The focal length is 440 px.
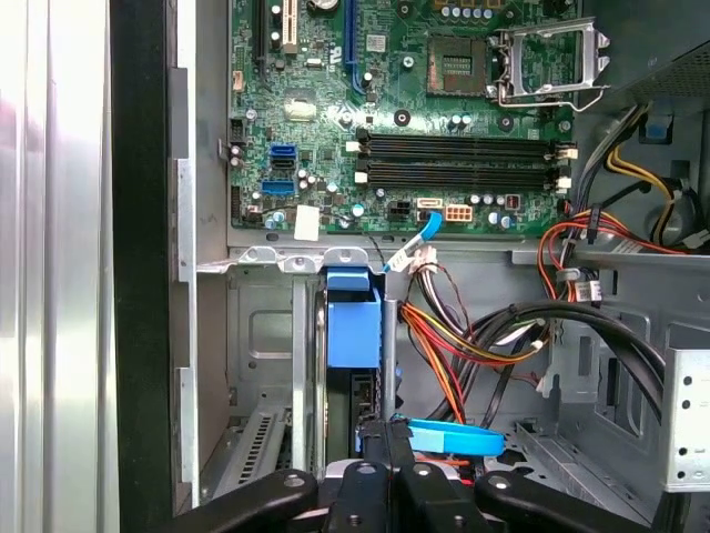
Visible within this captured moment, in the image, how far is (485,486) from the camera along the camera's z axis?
10.3 cm

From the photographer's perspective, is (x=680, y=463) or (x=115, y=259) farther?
(x=680, y=463)

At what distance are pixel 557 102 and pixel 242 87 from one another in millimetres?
218

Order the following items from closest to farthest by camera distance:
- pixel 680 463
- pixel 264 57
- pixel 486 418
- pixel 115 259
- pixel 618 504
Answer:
pixel 115 259 < pixel 680 463 < pixel 618 504 < pixel 264 57 < pixel 486 418

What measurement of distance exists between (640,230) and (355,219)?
0.727 feet

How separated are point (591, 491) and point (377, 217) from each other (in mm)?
214

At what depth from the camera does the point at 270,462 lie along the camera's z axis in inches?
9.68

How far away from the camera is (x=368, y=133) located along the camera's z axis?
301 millimetres

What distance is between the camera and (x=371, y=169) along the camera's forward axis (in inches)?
12.06

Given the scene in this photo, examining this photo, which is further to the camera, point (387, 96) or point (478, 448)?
point (387, 96)

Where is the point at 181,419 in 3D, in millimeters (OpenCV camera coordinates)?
(-65, 55, 163)

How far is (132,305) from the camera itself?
0.15 meters

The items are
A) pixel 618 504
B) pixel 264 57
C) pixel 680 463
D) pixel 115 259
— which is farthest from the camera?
pixel 264 57

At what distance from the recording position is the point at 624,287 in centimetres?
26.4

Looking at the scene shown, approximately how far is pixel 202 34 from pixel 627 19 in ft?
0.85

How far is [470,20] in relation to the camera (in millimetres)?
308

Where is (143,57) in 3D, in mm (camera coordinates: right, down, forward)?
(-72, -73, 149)

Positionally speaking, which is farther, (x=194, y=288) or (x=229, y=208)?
(x=229, y=208)

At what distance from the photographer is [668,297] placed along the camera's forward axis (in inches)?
8.91

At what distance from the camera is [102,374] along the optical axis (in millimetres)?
329

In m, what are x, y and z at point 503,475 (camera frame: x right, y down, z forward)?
(0.036, 0.050, 0.107)

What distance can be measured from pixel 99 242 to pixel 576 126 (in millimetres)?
367

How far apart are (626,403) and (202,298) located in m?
0.31
